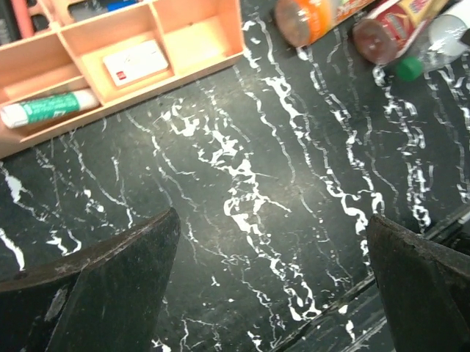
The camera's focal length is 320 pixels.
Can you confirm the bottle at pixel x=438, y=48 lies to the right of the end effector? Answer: Yes.
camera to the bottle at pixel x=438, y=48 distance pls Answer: Approx. 44 centimetres.
